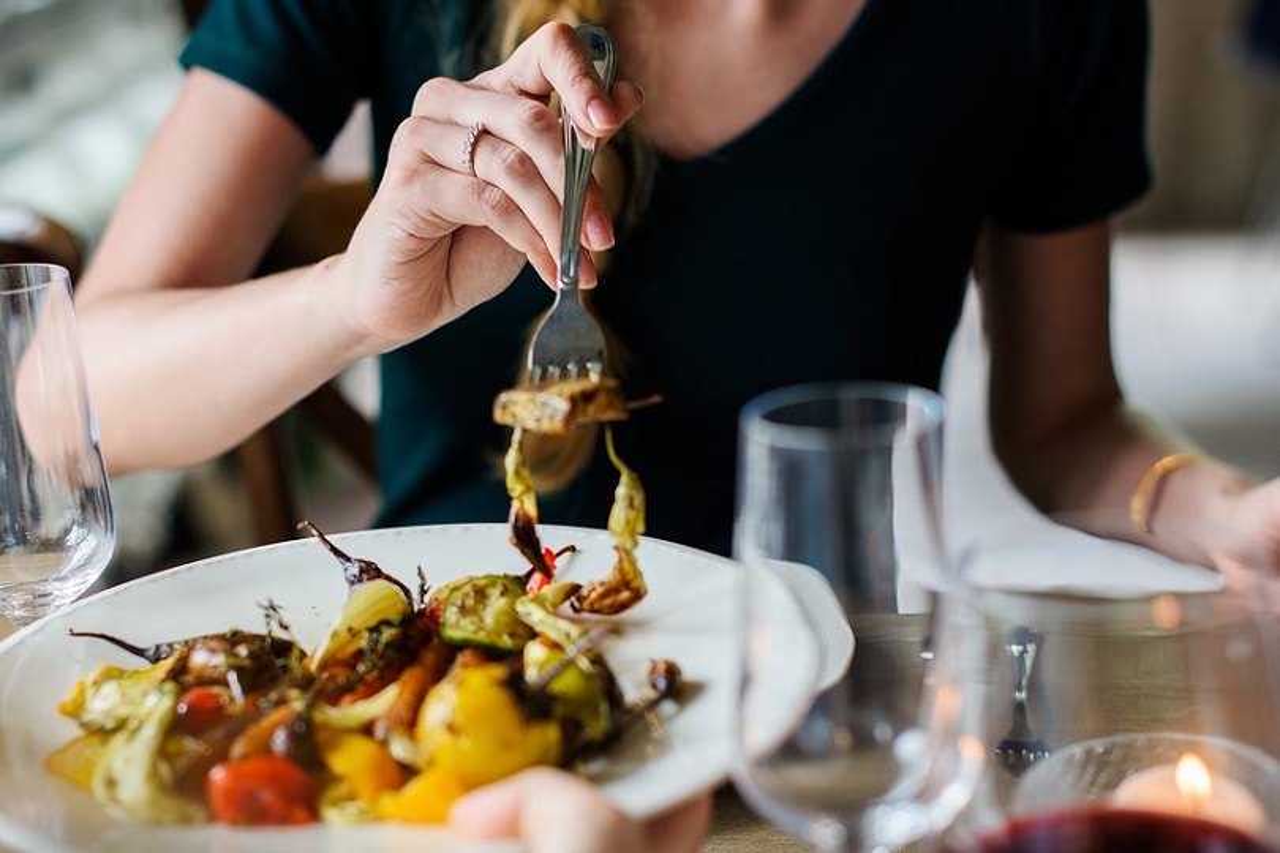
> Width of the yellow bell pepper @ (482,727) greater than 3 centimetres? (Y/N)
Y.
> What length does the candle have?
5 centimetres.
> Looking at this photo, what's the depth of the fork @ (569,315)?
107 centimetres.
> Would you say the candle or the piece of food on fork @ (561,405) is farther from the camera?
The piece of food on fork.
> Please tell me the depth of the eggplant piece @ (218,656) as seen from the camera.
95 centimetres.
> Judging by the image, how wide do you think the piece of food on fork @ (561,405) is?
2 centimetres.
> Guess how far the yellow bell pepper @ (482,727) is from the lens.
87 centimetres.
